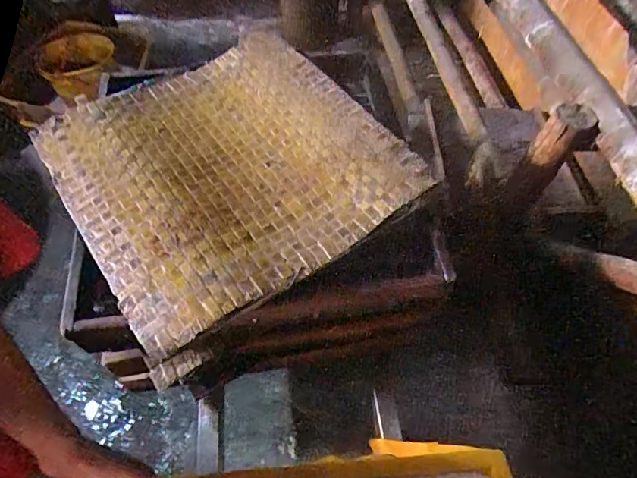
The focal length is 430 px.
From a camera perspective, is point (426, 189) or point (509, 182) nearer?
point (426, 189)

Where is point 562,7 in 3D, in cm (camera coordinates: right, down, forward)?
(98.7, -93.5, 175.3)

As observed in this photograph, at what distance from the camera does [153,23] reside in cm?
201.3

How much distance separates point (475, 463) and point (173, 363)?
1.435ft

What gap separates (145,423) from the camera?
1261mm

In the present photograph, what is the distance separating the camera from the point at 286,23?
202.7 cm

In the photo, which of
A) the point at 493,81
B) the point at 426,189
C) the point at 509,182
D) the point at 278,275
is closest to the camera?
the point at 278,275

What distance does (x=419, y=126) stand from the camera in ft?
4.770

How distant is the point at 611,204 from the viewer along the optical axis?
1.119 metres

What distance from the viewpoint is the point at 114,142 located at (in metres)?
0.702

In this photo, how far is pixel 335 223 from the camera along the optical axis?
0.660 meters

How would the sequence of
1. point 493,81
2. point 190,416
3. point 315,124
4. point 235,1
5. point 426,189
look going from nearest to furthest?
point 426,189 < point 315,124 < point 190,416 < point 493,81 < point 235,1

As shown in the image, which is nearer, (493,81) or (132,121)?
(132,121)

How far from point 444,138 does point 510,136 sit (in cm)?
32.9

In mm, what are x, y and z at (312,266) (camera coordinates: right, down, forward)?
(-8, 40, 622)

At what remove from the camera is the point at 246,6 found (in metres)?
2.186

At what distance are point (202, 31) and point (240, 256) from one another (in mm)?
1795

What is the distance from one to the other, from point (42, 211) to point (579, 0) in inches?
81.89

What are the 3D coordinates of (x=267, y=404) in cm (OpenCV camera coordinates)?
(-15.1, 48.5, 127.5)

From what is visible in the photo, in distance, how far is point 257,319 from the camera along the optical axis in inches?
24.87

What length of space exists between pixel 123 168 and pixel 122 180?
0.092 ft

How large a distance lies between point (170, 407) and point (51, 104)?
110.0cm

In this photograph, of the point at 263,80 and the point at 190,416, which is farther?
the point at 190,416
